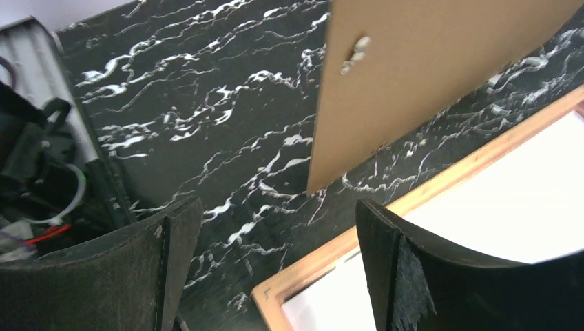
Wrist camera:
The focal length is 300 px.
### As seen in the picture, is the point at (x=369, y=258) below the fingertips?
Yes.

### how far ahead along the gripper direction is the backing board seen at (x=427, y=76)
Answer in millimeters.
Approximately 123mm.

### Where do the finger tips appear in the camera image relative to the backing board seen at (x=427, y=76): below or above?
In the camera image, the finger tips are below the backing board seen at (x=427, y=76).

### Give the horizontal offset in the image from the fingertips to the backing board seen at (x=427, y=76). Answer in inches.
It comes to 4.6in right.

